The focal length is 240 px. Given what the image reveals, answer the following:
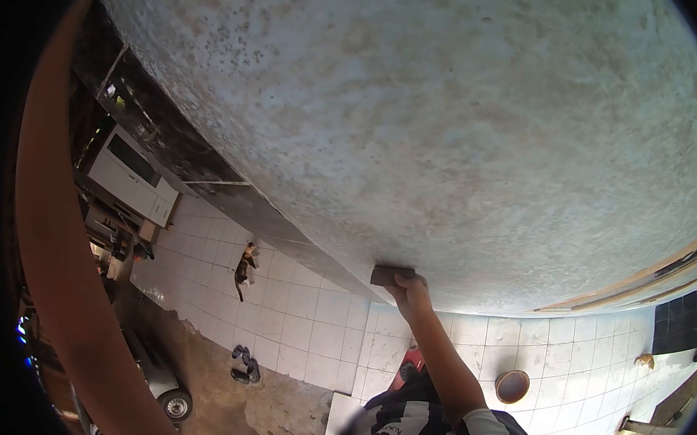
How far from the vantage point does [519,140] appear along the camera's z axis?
0.13 m

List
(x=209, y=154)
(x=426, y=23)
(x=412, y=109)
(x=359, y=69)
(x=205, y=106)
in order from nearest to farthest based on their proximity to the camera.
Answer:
1. (x=426, y=23)
2. (x=359, y=69)
3. (x=412, y=109)
4. (x=205, y=106)
5. (x=209, y=154)

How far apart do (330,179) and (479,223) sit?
0.18 m

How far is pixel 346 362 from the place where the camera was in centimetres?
175.8

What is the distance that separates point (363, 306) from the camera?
6.400 feet

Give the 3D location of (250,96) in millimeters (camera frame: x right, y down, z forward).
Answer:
(-78, -93, 159)

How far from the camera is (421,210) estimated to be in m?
0.27

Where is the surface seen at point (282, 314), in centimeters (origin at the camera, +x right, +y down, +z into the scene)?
(-66.6, 94.4, 217.9)

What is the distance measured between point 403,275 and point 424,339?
6.24 inches

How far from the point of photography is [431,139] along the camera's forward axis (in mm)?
165

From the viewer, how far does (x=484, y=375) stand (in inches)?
53.67

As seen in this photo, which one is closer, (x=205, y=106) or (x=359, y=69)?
(x=359, y=69)

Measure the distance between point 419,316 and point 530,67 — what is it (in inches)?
17.70

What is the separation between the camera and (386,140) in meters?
0.18

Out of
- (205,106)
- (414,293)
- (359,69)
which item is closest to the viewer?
(359,69)

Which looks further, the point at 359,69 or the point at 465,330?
the point at 465,330

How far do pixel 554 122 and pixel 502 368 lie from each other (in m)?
2.06

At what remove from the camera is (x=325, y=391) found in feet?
5.63

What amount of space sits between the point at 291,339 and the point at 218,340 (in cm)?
102.2

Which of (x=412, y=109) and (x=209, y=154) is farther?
(x=209, y=154)

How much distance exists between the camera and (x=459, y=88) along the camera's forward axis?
0.12 metres

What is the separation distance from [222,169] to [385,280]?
41.2 cm

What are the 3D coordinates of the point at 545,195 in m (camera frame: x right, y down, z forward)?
(0.189, -0.022, 0.175)
